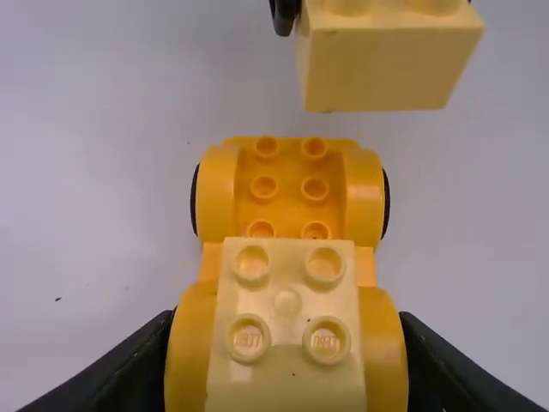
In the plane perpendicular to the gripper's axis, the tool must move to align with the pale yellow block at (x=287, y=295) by 0.0 inches right and 0.9 inches up.
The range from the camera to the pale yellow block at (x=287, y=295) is 2.9 inches.
